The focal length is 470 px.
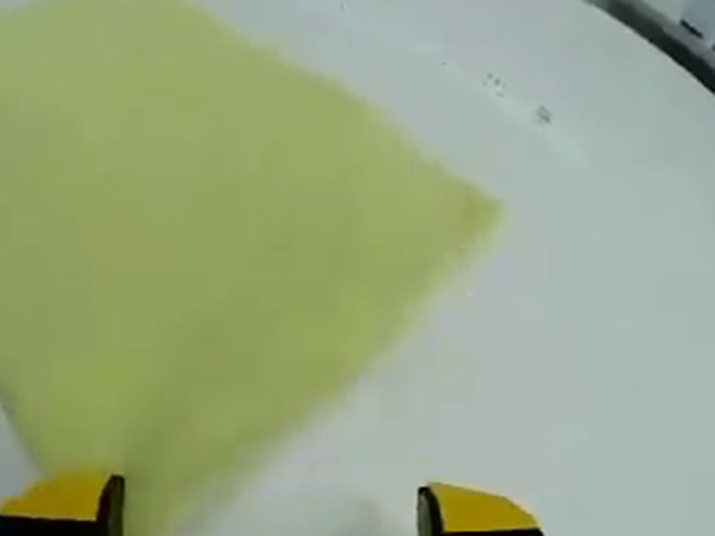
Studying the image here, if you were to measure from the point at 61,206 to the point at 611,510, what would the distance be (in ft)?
0.84

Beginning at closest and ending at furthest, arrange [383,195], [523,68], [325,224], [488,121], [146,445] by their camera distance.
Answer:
[146,445] → [325,224] → [383,195] → [488,121] → [523,68]

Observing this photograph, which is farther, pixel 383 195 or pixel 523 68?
pixel 523 68

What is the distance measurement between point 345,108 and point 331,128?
2.3 cm

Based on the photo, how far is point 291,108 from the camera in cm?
23.5

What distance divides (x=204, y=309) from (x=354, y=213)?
0.254 ft

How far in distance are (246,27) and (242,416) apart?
0.26 meters

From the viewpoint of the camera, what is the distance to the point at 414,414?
15.8 centimetres

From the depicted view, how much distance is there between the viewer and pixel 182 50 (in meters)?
0.25

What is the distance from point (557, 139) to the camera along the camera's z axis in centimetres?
30.0

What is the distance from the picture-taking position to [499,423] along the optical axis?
0.539 feet

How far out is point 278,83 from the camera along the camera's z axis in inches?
9.71

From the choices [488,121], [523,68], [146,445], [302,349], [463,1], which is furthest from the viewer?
[463,1]

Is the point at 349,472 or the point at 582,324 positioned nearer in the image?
the point at 349,472

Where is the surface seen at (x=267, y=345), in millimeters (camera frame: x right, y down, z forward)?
(-30, 26, 154)

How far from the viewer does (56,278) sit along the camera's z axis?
0.474ft

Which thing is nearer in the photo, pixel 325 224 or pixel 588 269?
pixel 325 224

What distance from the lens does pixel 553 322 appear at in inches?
7.88

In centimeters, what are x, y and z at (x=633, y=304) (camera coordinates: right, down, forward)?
(15.1, 1.9, 22.4)

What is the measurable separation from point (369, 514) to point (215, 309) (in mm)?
86

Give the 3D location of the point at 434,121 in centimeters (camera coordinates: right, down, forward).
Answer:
(4.7, -8.5, 26.7)

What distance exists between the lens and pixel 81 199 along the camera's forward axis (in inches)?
6.59

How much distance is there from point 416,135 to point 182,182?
5.17 inches
